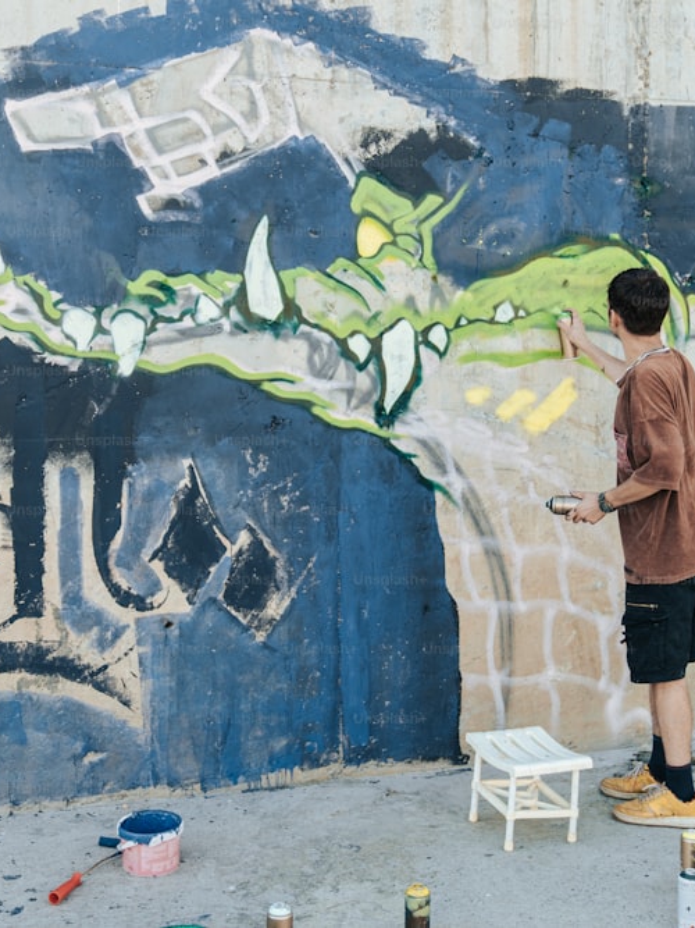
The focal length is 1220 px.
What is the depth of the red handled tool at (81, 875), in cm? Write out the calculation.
Opposite edges: (47, 898), (119, 839)
Physical span across the line of sight ≈ 26.6 cm
Apparent span = √((119 - 47)² + (898 - 839)²) = 93 px
Depth = focal length · physical span / apparent span = 1220 · 26.6 / 93 = 348.9 cm
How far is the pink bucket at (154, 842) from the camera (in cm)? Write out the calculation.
Opposite edges: (149, 809), (149, 877)
Physical span across the line of sight ≈ 20.5 cm
Apparent span = 877 - 809 = 68 px
Depth = focal length · physical span / apparent span = 1220 · 20.5 / 68 = 367.8 cm
